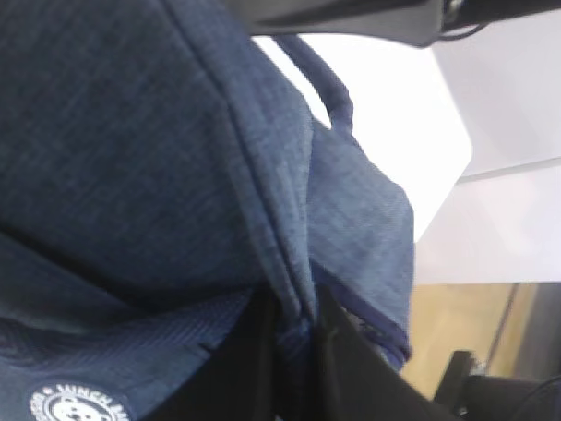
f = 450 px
<question>What distance separates the spot at pixel (188, 286) from the camera (m)?</question>
<answer>~0.120 metres</answer>
<question>how far the spot at pixel (553, 362) from the spot at pixel (425, 313)
(Unit: m)</question>
<answer>~1.037 metres</answer>
<question>Find the distance between the spot at pixel (339, 355) and the camera. (Unit: m)</question>
<answer>~0.084 metres</answer>
<question>Would you say the spot at pixel (533, 91) is behind the spot at pixel (185, 270), depth-wise, from the camera's view? Return a boolean.</question>
<answer>True</answer>
<question>More than 4 metres between the camera and the spot at pixel (425, 313)? Return a boolean.</question>
<answer>False</answer>
<question>I need to know which of the spot at pixel (553, 362) and the spot at pixel (550, 198) is farther from the camera.</question>
<answer>The spot at pixel (553, 362)</answer>
